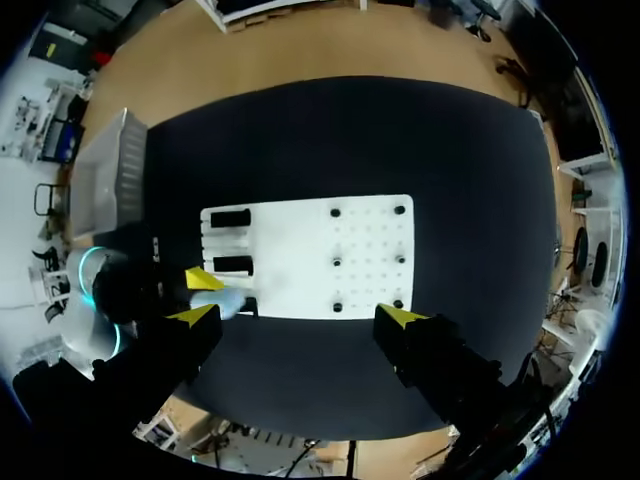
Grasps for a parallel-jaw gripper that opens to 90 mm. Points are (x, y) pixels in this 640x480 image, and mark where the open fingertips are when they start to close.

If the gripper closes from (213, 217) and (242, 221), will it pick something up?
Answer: No

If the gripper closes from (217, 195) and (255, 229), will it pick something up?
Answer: No

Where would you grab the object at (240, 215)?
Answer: [[234, 204], [236, 234]]

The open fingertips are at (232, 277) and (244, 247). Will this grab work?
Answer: Yes

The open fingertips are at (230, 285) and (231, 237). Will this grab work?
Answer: Yes

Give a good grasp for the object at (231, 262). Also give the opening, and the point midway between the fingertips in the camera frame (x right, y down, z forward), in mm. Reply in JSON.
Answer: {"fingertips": [[238, 246], [239, 276]], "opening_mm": 42, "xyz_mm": [-92, 39, 278]}

